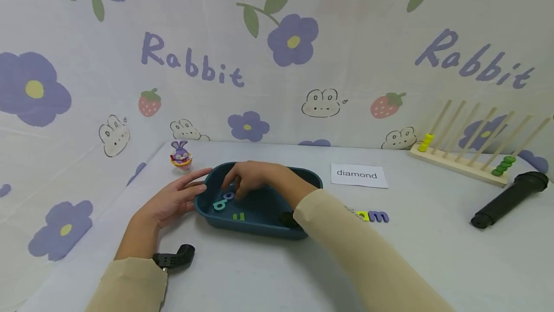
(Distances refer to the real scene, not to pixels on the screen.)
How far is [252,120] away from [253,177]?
0.272m

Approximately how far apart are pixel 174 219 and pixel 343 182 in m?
0.390

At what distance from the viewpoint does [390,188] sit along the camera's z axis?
527 mm

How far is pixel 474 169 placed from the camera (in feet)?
1.822

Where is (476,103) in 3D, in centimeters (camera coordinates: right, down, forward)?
(44.9, -12.6, 49.7)

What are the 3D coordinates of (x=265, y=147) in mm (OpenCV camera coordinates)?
(-21, -27, 685)

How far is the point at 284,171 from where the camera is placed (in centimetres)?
39.2

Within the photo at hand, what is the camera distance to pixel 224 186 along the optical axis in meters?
0.493

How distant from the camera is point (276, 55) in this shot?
49.6 centimetres

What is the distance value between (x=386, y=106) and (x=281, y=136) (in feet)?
0.939

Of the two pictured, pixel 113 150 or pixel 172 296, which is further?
pixel 113 150

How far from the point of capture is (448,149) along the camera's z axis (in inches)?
24.08

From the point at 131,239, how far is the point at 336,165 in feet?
1.565

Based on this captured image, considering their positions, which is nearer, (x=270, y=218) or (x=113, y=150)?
(x=270, y=218)

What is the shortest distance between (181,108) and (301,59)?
1.193 feet

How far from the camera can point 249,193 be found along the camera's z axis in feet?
1.587

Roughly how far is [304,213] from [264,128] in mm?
382

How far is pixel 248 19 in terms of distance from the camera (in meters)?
0.456

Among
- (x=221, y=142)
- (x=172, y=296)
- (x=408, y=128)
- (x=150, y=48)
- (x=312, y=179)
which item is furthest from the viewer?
(x=221, y=142)

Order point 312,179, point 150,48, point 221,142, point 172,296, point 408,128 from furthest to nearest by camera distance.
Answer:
point 221,142, point 408,128, point 150,48, point 312,179, point 172,296

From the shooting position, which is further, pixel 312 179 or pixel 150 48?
pixel 150 48

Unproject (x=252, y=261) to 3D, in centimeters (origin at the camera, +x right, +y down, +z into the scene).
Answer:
(-3.5, 20.5, 39.1)

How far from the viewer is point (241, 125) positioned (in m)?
0.649
